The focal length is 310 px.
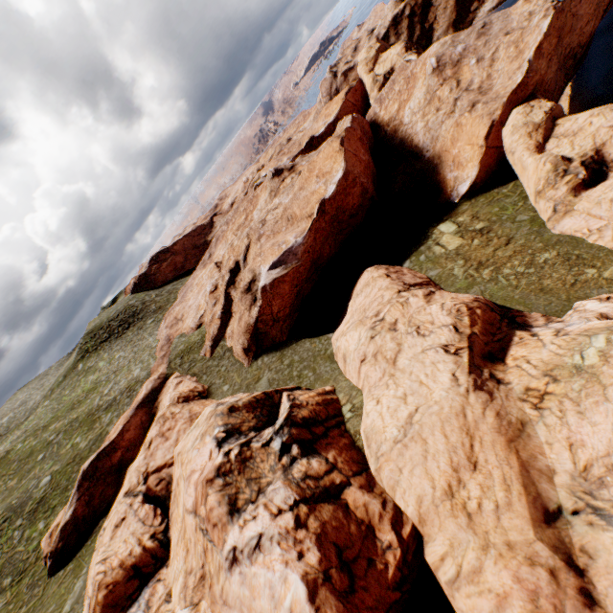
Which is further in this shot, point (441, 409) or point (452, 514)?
point (441, 409)

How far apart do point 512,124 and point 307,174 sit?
70.0ft

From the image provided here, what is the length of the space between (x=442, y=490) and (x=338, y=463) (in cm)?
485

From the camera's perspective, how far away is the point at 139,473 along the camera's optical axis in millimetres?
23656

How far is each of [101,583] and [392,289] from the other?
1006 inches

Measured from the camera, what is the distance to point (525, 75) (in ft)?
90.1

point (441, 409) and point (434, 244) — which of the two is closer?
point (441, 409)

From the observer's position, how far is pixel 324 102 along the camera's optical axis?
76.4 m

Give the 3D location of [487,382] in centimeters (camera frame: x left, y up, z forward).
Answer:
(-873, -368, 1483)

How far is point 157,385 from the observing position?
34875 mm

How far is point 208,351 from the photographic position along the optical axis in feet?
117

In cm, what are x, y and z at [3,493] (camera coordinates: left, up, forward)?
(3493, -2157, 3531)

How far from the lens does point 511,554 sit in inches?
428

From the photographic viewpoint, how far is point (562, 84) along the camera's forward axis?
30.6 meters

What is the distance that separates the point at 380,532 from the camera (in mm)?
13156

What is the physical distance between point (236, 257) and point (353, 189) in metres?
17.2

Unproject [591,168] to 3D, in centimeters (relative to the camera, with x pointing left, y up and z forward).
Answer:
(-1968, 956, 2117)

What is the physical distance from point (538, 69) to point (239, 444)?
39.4 meters

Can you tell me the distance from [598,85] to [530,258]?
71.9 ft

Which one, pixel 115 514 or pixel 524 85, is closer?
pixel 115 514

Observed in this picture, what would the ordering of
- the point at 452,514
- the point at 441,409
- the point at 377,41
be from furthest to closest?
the point at 377,41 > the point at 441,409 > the point at 452,514

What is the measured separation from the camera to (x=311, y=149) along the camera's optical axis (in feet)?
194

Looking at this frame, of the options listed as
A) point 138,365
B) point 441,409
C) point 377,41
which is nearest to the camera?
point 441,409
